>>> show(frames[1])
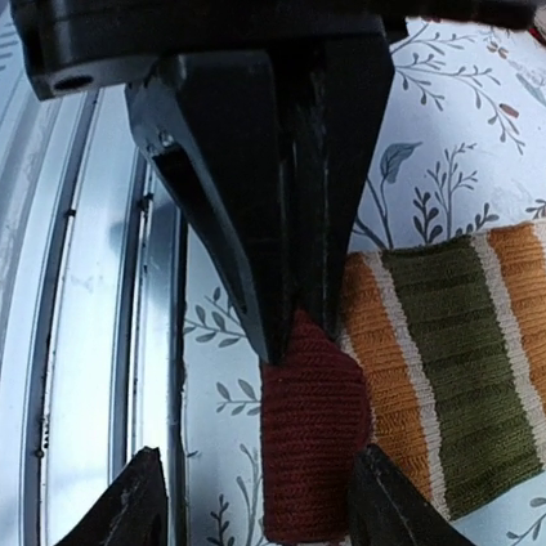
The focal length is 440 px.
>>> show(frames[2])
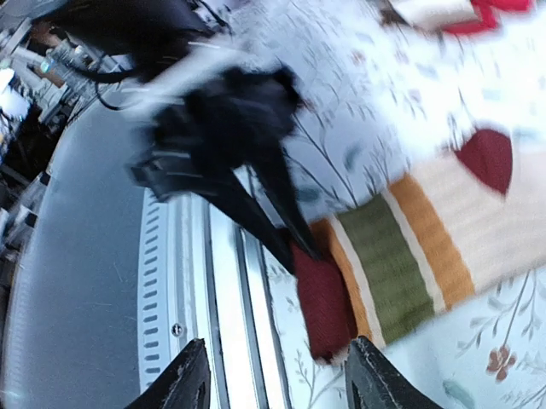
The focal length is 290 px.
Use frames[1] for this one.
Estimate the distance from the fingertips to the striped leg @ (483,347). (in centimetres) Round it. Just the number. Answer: 8
